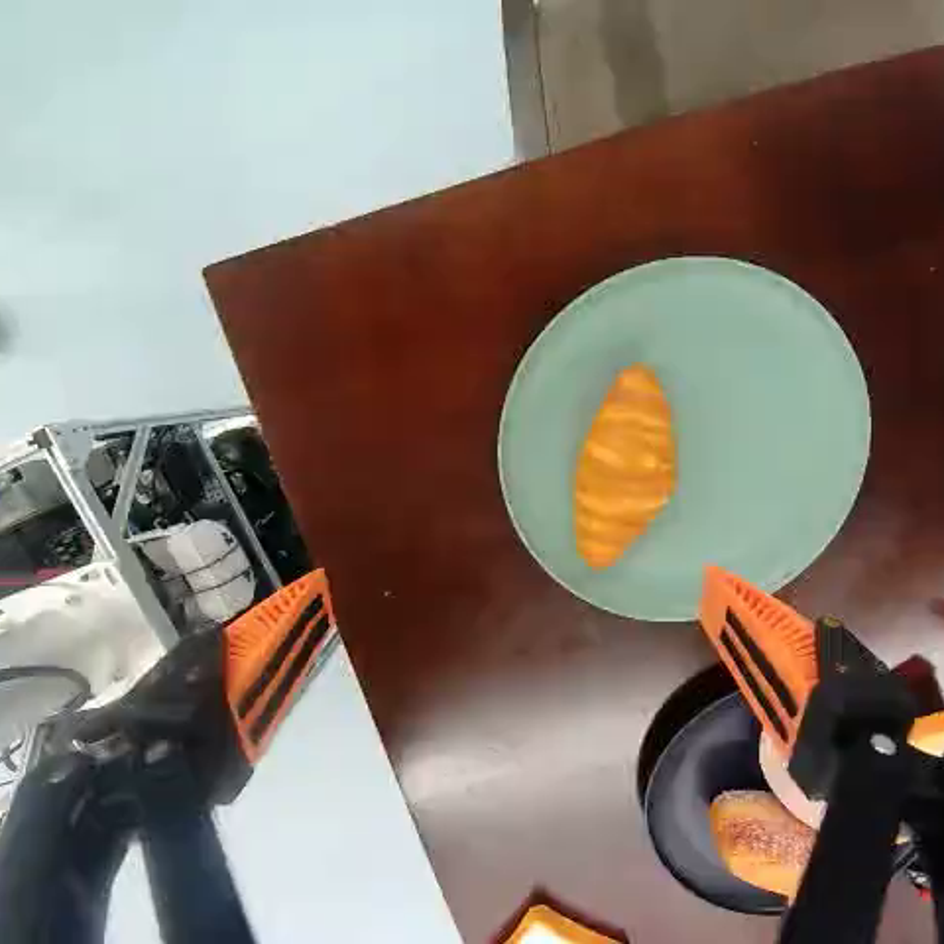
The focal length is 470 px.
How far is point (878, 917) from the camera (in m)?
0.075
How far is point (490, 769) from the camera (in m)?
0.422
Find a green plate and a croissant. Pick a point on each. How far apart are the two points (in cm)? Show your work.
Green plate: at (764, 425), depth ≈ 33.4 cm
Croissant: at (626, 469), depth ≈ 30.8 cm
Gap in the image plane ≈ 10.9 cm
Depth gap = 33.4 - 30.8 = 2.6 cm
Distance = √(gap in the image plane² + depth gap²) = √(10.9² + 2.6²) = 11.2 cm
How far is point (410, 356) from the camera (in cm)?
34.1
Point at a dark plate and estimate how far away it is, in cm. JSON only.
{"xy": [675, 797], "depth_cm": 41.4}
